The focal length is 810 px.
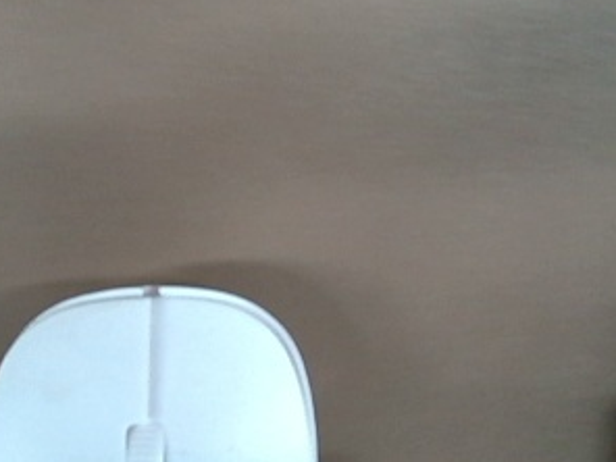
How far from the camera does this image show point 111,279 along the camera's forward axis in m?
0.157

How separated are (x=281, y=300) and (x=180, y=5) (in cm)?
6.0

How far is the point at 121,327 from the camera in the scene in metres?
0.131

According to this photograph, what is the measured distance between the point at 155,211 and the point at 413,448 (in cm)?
7.3

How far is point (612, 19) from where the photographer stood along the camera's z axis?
157 mm

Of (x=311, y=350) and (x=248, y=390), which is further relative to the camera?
(x=311, y=350)

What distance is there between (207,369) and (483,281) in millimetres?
62

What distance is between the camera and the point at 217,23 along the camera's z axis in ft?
0.491

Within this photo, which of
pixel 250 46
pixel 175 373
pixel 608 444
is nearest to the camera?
pixel 175 373

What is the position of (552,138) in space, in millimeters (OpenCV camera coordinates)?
(46, -18, 160)

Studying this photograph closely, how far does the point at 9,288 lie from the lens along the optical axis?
0.511 ft

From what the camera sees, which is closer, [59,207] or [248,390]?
[248,390]

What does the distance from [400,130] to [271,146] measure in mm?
25

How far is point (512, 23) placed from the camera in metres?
0.155

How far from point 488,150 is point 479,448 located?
62 millimetres

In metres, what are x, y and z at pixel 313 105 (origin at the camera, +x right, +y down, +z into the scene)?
(0.001, -0.024, 0.154)

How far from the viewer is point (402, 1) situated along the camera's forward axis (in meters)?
0.152

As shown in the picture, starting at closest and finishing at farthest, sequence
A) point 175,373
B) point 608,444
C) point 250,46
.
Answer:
1. point 175,373
2. point 250,46
3. point 608,444

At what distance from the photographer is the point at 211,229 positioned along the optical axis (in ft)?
0.516

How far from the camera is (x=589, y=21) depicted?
0.514 feet

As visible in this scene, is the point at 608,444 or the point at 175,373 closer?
the point at 175,373

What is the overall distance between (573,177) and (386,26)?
0.047 metres

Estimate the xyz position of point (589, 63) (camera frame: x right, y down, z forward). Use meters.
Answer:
(0.052, -0.031, 0.158)
